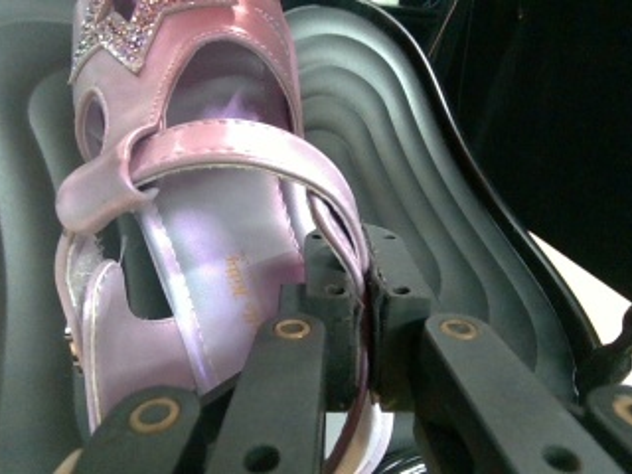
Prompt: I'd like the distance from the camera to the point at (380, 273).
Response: 0.087m.

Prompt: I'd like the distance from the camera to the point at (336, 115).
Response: 0.242m.

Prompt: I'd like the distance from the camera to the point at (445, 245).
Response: 0.224m.

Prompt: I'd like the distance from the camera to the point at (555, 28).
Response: 1.014m.

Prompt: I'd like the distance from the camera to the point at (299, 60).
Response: 0.248m.

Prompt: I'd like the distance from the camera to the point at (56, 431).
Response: 0.131m.

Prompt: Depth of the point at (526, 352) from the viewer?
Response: 0.209m.

